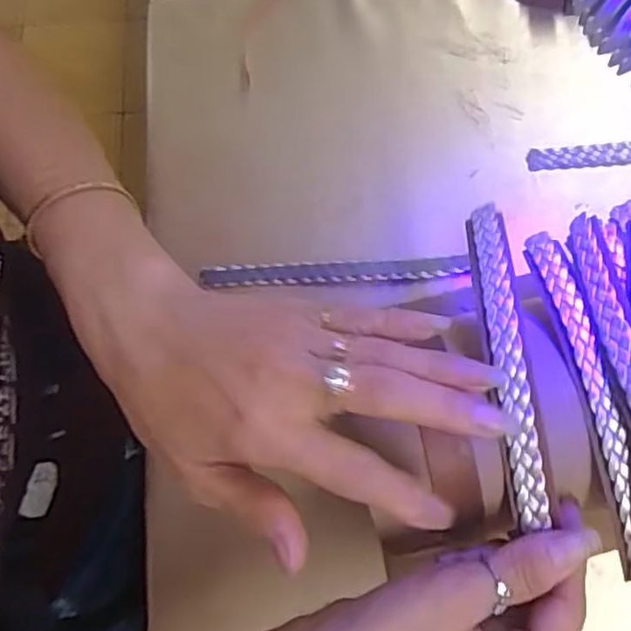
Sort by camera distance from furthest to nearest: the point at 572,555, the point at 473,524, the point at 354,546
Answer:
the point at 354,546 > the point at 473,524 > the point at 572,555

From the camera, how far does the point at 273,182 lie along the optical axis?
0.42 m

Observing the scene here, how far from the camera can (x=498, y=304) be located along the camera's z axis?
271 mm

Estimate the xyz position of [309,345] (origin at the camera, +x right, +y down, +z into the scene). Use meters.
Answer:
(0.000, 0.010, 0.255)

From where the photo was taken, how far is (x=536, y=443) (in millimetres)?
268

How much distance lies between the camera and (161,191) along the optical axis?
1.423ft

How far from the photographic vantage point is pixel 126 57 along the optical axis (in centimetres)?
119.6

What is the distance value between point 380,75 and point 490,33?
8.0 centimetres

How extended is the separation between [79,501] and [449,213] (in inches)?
11.46

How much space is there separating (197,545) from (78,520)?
10.2 centimetres

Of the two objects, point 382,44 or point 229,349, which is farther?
point 382,44

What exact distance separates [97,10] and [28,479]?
3.455ft

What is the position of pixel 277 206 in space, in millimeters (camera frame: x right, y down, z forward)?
(-21, -72, 420)

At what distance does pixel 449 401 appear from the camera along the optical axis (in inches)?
9.27

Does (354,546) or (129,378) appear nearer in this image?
(129,378)

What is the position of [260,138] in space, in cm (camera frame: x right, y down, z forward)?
(-3.4, -12.0, 43.3)

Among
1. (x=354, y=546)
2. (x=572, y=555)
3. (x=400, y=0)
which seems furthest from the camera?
(x=400, y=0)

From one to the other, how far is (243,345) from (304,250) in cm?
16.0

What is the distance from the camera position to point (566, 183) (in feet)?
1.26

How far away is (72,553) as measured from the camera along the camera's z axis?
465 millimetres

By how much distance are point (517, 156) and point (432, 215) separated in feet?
0.23

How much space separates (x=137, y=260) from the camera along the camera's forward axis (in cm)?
30.0

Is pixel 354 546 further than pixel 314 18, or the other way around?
pixel 314 18
